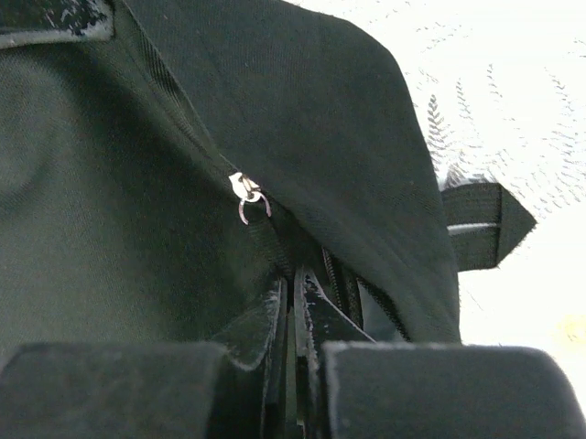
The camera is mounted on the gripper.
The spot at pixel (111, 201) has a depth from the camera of 16.4 cm.
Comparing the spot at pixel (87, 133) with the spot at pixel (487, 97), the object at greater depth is the spot at pixel (487, 97).
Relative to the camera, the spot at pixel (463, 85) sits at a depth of 23.9 cm.
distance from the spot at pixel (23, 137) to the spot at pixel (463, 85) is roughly 23.1 cm
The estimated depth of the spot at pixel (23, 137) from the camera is 15.7 cm.
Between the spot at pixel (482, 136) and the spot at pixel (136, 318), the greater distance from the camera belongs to the spot at pixel (482, 136).
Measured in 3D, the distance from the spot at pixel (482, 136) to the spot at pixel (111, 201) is 20.9 cm.
